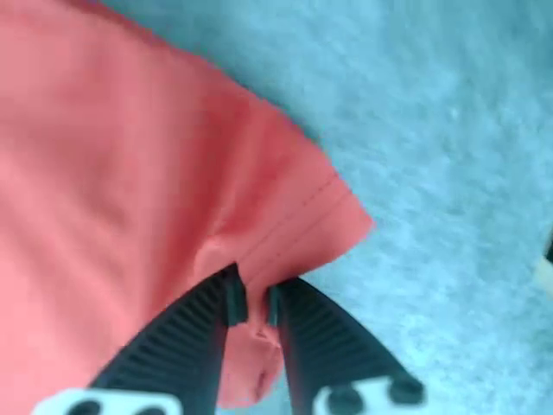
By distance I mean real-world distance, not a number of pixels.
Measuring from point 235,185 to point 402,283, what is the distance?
0.07m

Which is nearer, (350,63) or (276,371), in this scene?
(350,63)

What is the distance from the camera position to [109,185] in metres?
0.14

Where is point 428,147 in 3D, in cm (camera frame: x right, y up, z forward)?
(5.3, 2.1, 13.5)

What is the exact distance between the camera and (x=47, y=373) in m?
0.15

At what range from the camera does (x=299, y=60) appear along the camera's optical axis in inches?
5.13

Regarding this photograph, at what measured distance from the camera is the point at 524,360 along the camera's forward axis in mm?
152

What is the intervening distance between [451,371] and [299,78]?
128 millimetres

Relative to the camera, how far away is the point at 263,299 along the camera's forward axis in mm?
131

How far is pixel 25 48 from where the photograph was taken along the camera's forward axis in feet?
0.40

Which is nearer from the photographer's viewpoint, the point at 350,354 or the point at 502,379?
the point at 350,354

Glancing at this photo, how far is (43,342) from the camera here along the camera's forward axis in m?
0.15

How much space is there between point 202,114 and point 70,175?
50mm

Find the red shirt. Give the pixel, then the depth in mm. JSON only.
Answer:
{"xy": [113, 173], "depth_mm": 134}

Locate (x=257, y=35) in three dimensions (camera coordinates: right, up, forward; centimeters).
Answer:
(-0.6, 5.7, 12.9)

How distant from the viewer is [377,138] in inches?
5.33

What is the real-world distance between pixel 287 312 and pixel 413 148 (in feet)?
0.23

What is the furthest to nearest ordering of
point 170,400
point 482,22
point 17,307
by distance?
point 17,307 > point 482,22 > point 170,400
